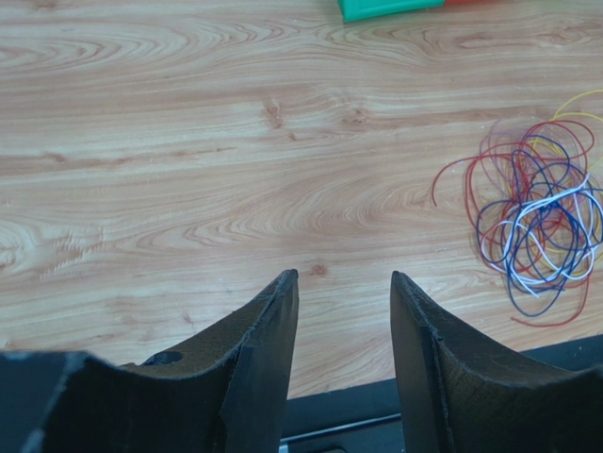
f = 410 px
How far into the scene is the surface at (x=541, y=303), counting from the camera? The surface at (x=541, y=303) sits about 41 centimeters away.
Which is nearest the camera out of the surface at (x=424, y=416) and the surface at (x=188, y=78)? It's the surface at (x=424, y=416).
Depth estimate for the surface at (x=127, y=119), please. 43 centimeters or so.
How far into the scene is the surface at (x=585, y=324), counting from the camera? Maybe 41 centimeters.
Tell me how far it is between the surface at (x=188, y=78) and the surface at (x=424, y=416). I get 43 centimeters.
